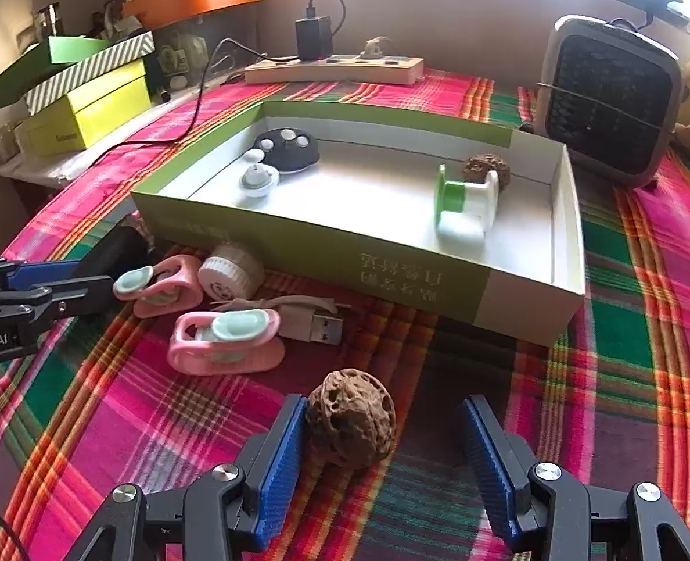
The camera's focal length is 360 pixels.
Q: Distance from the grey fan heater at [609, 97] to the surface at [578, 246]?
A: About 17.2cm.
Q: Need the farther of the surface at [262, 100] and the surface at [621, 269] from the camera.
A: The surface at [262, 100].
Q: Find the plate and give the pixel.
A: Plate not visible.
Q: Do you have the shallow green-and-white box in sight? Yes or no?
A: Yes.
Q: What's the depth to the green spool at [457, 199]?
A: About 17.3cm.
